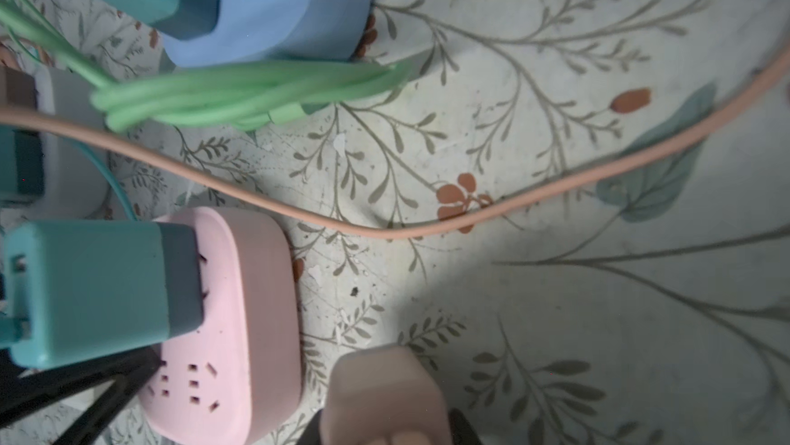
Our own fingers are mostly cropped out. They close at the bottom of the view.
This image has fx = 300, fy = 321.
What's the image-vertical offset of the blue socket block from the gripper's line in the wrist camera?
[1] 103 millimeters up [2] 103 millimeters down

[1] 103 millimeters up

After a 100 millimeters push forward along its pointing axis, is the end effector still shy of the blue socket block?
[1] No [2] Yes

[1] No

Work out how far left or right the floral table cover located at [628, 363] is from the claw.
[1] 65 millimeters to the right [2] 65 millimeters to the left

[1] 65 millimeters to the right

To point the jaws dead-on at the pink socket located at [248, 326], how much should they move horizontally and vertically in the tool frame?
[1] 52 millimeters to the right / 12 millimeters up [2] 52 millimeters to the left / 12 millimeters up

[2] 52 millimeters to the left / 12 millimeters up

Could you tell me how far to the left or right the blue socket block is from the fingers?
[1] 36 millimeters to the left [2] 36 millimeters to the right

[1] 36 millimeters to the left

